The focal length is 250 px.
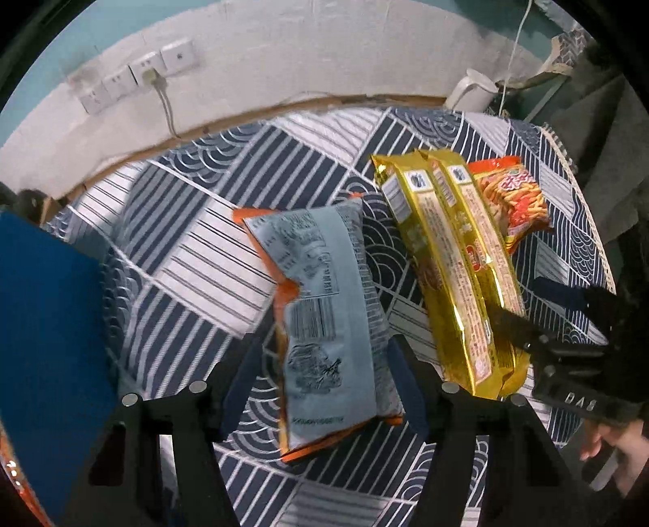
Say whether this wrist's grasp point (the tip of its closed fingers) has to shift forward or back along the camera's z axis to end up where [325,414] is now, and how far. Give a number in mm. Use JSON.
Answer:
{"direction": "back", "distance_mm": 21}

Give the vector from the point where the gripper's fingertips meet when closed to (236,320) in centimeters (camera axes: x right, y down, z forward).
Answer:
(-5.3, -0.6, 1.5)

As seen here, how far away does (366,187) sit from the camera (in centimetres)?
18.3

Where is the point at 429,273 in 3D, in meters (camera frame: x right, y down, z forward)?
(0.072, 0.000, 0.158)

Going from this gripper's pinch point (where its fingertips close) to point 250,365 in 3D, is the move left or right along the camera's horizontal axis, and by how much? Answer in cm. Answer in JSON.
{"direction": "left", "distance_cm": 3.0}

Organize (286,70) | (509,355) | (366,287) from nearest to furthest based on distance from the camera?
1. (366,287)
2. (509,355)
3. (286,70)

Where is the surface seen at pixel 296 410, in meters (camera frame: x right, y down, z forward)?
(-0.014, 0.069, 0.112)

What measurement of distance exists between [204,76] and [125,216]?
1.838 feet

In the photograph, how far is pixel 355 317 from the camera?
11.3cm

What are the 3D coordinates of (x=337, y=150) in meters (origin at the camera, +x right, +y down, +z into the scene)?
(0.011, -0.097, 0.180)

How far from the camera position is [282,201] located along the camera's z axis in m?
0.168

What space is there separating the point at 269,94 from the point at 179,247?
65.7 cm

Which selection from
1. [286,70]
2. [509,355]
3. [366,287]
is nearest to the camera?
[366,287]

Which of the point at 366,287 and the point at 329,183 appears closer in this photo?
the point at 366,287

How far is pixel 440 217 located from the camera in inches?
6.04

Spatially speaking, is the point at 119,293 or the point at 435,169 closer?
the point at 119,293

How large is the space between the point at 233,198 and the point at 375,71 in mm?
727

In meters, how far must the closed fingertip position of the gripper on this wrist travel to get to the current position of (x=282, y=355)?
0.023

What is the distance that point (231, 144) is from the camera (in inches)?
6.39

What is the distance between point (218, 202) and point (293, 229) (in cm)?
7.5

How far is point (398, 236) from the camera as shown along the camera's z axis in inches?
7.17

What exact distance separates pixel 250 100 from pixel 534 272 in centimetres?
76.0

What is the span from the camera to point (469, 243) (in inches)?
6.24

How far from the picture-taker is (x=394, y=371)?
0.332ft

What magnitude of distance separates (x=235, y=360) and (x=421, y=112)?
259 mm

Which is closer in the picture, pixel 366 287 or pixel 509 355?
pixel 366 287

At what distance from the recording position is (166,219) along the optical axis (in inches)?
5.83
